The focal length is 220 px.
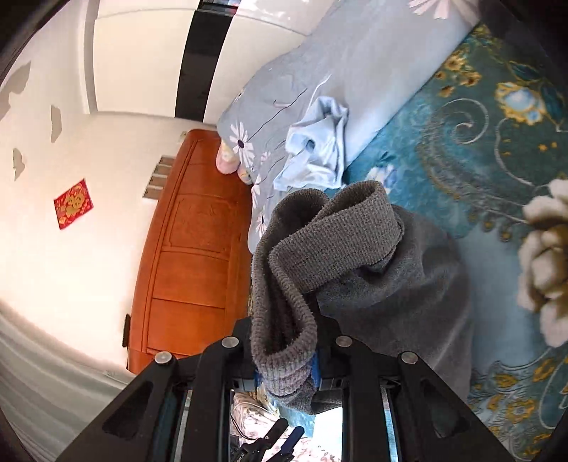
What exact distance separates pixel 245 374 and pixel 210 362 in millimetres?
13

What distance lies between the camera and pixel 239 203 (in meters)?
1.336

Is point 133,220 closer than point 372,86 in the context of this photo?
No

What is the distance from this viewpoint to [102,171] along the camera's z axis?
1.198m

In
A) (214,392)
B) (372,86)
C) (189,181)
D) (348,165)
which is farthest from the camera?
(189,181)

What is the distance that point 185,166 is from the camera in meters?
1.329

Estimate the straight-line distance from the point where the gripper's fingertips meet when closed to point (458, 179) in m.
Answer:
0.277

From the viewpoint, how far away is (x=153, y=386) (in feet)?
0.158

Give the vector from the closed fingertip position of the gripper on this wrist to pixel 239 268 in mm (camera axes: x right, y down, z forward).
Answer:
(-243, 92, 1052)

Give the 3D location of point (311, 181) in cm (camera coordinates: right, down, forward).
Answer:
(7.2, -15.8, 52.6)

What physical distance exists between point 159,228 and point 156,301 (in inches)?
16.65

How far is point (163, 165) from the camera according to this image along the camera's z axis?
1.414 metres

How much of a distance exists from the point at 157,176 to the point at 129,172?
0.847ft

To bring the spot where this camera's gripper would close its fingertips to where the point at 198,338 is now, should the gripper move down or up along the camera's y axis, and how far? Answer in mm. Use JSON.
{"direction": "down", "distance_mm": 425}

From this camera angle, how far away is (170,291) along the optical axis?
999 mm

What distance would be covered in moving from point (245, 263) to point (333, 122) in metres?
0.931

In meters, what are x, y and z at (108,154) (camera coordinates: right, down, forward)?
(-1.442, -0.746, 1.253)

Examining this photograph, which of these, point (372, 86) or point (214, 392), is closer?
point (214, 392)

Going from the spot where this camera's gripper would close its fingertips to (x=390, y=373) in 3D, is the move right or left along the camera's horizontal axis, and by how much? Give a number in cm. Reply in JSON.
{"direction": "right", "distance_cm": 3.6}

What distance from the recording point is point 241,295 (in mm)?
1131

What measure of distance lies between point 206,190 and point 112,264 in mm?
783

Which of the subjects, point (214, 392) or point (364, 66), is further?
point (364, 66)

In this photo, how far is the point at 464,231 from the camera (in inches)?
7.91

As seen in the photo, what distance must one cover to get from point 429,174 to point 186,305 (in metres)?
1.098

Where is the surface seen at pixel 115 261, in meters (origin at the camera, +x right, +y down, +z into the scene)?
(-1.051, 0.106, 1.069)

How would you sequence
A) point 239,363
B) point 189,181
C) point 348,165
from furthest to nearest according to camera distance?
point 189,181 → point 348,165 → point 239,363

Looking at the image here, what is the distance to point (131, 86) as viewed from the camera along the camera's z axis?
1.194 m
